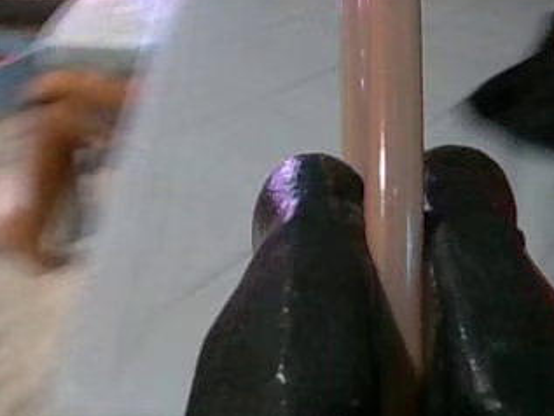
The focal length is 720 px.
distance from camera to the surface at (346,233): 0.076 m
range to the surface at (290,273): 0.068 m
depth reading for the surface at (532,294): 0.066 m
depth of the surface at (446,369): 0.064 m
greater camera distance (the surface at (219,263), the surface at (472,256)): the surface at (219,263)
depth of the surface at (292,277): 0.068 m
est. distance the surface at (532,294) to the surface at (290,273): 0.023 m
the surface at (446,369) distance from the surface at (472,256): 0.012 m
